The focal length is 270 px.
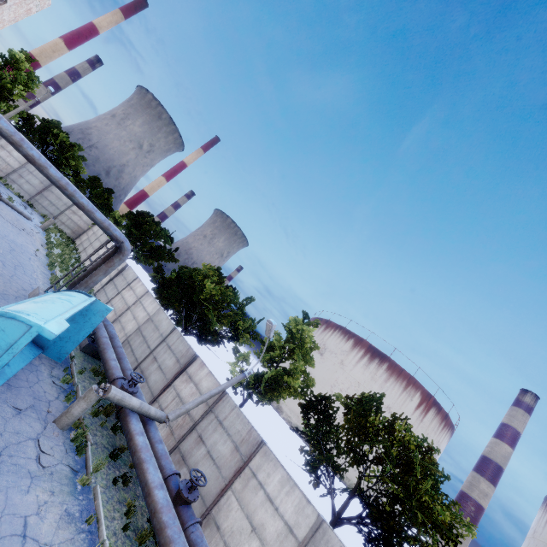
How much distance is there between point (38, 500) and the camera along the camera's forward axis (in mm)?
6273

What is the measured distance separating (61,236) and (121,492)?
32.2m

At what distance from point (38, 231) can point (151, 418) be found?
2538 cm

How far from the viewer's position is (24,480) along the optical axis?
20.9 feet

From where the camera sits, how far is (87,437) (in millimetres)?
9031

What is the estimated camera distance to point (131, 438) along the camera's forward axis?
29.8ft

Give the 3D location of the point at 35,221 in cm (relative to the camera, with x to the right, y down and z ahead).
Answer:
(-2429, -528, 2791)

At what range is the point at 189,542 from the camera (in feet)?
24.1

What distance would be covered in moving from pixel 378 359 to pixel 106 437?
7446cm

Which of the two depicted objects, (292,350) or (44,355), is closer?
(44,355)

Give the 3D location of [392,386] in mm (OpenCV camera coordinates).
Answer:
(30788, 29243, 70625)

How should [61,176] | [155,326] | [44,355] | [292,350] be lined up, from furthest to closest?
[292,350], [155,326], [61,176], [44,355]

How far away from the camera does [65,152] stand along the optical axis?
121 ft

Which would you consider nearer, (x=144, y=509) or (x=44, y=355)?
(x=144, y=509)

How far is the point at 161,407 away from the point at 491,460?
211 ft

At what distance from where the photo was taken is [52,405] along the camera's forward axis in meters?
9.05

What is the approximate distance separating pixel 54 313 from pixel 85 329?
4404mm

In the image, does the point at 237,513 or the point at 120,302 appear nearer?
the point at 237,513

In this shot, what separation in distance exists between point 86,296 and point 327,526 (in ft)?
38.6

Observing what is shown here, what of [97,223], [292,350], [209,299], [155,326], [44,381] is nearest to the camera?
[44,381]

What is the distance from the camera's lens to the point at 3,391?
7.96 meters

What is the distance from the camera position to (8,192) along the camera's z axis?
2878cm

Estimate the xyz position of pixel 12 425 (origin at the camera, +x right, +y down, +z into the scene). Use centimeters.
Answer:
(-696, 405, 729)
